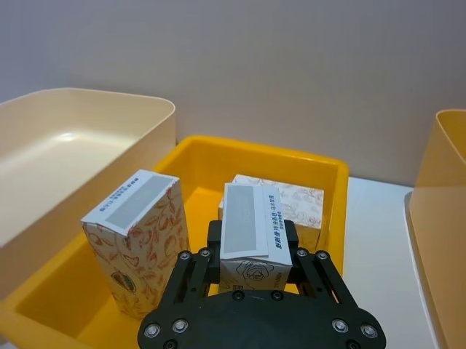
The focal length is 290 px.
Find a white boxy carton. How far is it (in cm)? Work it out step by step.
Position in the image: (255, 250)
Edges: (222, 237), (286, 239)
Size in the image = √((286 - 222)² + (239 - 237)²) = 64 px
True size ≈ 3.4 cm
Distance = focal length × true size / size in the image = 290 × 3.4 / 64 = 15.4 cm
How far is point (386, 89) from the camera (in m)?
0.324
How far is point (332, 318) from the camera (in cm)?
11.0
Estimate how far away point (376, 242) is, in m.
0.295
